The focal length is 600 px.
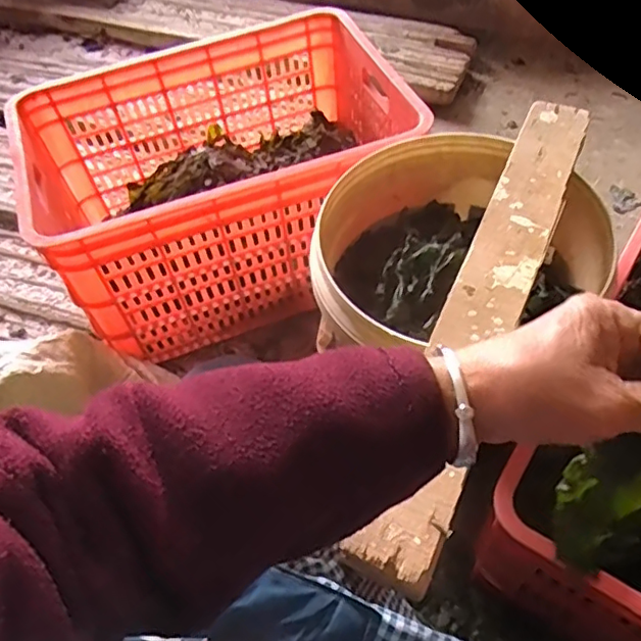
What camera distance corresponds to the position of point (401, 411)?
0.864 ft

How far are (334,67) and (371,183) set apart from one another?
15.40 inches

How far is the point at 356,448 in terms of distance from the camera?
0.264 metres

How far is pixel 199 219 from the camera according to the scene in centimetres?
74.2

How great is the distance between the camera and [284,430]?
0.263 m

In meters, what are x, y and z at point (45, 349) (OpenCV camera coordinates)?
(-0.316, 0.033, 0.688)

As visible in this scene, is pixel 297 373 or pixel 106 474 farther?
pixel 297 373

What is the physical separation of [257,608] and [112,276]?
0.517 meters

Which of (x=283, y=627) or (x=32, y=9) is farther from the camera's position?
(x=32, y=9)

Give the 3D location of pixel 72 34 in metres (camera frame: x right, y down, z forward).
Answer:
(-0.620, -0.717, 1.500)

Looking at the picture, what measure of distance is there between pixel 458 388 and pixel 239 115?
0.889 metres

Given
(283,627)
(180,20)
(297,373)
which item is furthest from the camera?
(180,20)

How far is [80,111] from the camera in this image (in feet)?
2.997

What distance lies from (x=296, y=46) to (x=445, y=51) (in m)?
0.547

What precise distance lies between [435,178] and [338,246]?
5.99 inches

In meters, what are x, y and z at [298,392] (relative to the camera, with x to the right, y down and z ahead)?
(-0.010, 0.033, 0.271)

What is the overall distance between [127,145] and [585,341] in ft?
3.018

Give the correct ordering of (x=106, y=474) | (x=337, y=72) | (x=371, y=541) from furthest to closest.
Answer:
(x=337, y=72) > (x=371, y=541) > (x=106, y=474)

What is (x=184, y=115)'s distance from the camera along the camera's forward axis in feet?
3.305

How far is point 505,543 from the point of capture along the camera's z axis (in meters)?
0.600

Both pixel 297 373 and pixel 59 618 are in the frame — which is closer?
pixel 59 618

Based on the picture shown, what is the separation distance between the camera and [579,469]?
0.386 m

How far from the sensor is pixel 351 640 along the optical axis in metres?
0.369
